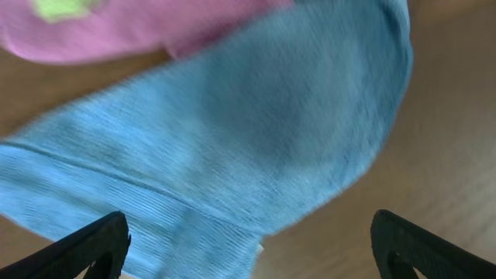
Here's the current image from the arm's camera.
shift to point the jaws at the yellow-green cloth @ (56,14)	Left 11 cm / up 8 cm.
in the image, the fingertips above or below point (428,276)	Above.
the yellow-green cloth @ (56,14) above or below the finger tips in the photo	Above.
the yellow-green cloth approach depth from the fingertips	8 cm.
